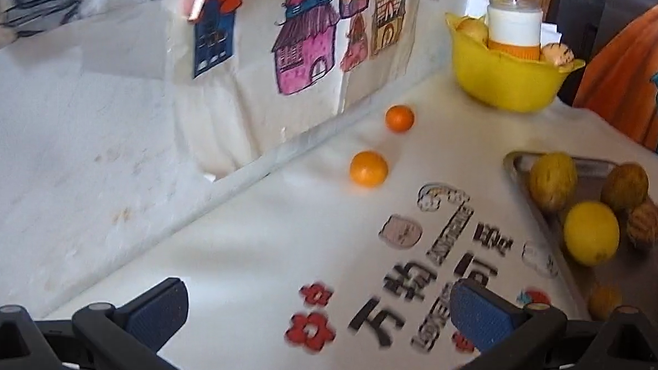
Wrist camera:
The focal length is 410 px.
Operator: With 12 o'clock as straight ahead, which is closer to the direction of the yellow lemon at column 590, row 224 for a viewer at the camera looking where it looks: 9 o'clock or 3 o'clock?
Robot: 3 o'clock
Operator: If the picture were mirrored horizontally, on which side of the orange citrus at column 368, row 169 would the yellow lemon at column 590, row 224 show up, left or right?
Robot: left
